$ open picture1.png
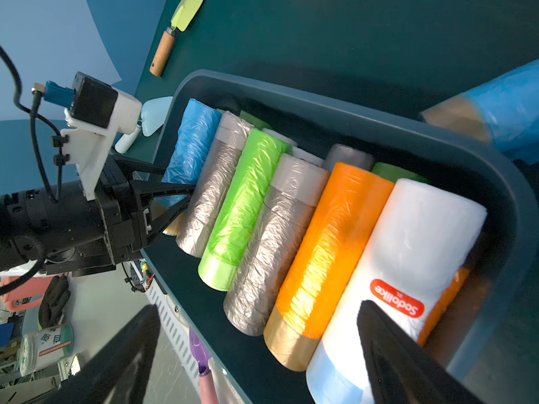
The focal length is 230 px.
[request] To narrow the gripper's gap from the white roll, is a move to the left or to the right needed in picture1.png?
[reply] Right
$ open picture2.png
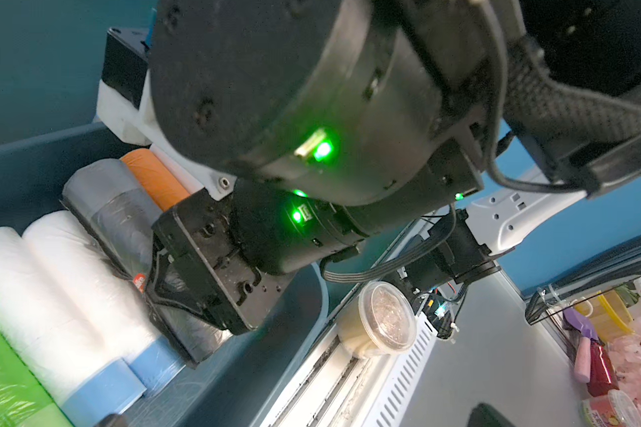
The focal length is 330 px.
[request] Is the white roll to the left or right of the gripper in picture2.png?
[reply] Left
